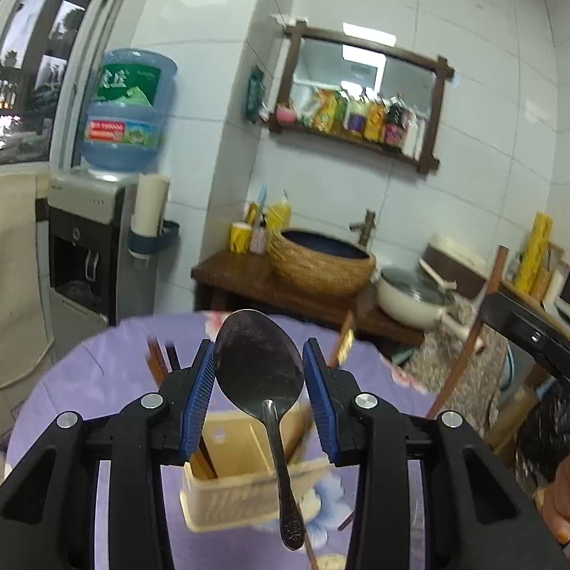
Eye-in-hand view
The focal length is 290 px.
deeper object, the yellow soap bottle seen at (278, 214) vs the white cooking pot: the yellow soap bottle
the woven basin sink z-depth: 87.9cm
